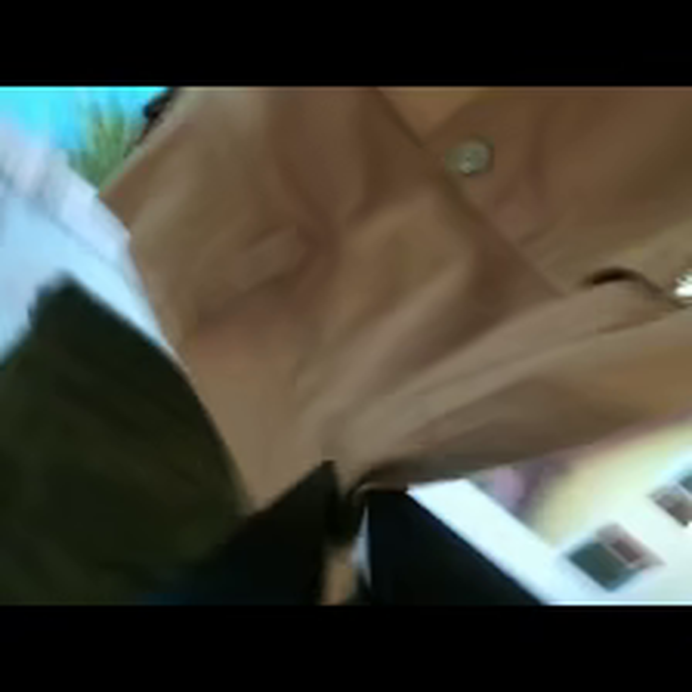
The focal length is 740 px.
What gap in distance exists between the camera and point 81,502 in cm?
41.1

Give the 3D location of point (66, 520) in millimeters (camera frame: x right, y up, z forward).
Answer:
(-146, -93, 422)

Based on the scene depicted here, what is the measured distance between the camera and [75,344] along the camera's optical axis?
364 millimetres

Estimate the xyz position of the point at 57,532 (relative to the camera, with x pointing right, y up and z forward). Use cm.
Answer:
(-14.8, -9.8, 41.3)

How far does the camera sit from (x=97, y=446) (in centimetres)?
39.0

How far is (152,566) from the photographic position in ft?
1.337

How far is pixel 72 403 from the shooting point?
0.384m

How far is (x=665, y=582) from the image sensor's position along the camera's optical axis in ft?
0.936

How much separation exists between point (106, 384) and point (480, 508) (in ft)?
0.620

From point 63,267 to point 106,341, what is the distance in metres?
0.040

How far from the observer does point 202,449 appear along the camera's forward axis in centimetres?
35.9

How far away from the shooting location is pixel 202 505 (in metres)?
0.374

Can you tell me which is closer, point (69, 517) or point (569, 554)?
point (569, 554)

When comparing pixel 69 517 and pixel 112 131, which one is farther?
pixel 69 517

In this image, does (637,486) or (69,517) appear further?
(69,517)

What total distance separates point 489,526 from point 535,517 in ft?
0.067

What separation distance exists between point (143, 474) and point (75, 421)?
46 millimetres

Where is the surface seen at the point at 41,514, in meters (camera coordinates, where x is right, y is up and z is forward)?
(-0.162, -0.090, 0.428)

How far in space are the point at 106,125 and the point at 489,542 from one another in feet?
0.758

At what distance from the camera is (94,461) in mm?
395
